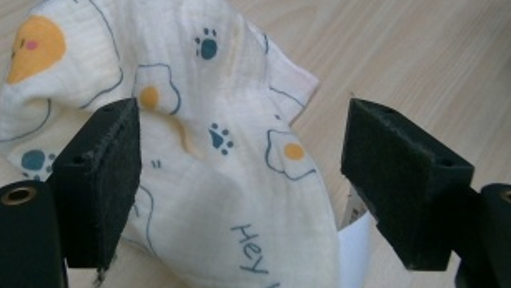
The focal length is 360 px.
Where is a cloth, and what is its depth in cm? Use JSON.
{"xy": [137, 34], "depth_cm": 15.5}
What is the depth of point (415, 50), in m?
0.235
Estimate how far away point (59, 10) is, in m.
0.167
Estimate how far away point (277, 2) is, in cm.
24.7
